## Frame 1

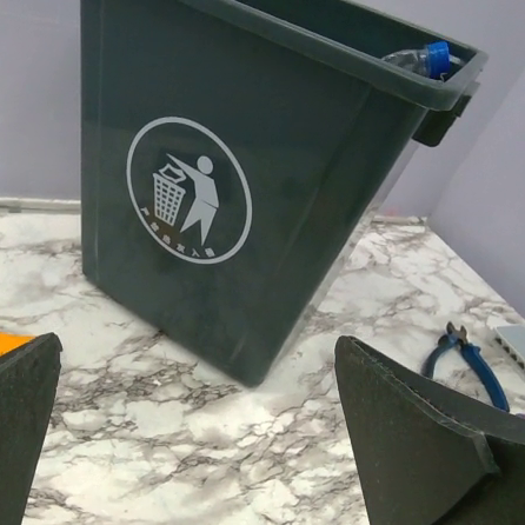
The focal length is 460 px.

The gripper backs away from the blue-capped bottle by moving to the left.
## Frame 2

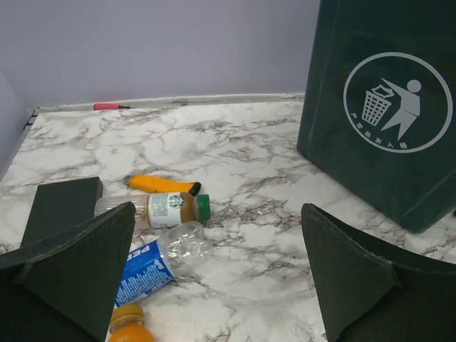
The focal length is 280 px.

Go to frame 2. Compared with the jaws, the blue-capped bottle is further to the left in the image.
